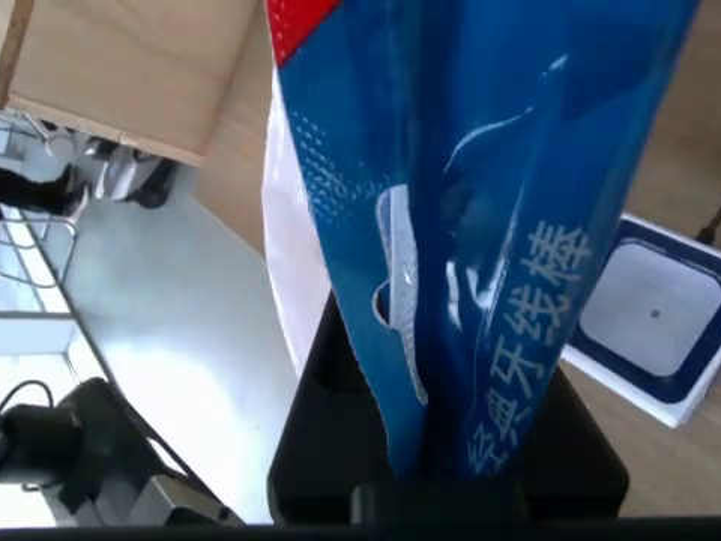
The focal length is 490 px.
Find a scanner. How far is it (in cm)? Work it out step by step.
Pixel: (661, 307)
Edges: (634, 403), (702, 244)
Apparent size = √((702 - 634)² + (403 - 244)²) = 173 px
Actual size ≈ 10.0 cm
Depth = focal length × actual size / apparent size = 490 × 10.0 / 173 = 28.3 cm
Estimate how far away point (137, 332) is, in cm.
228.1
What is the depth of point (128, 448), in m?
0.508
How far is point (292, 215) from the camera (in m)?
0.383
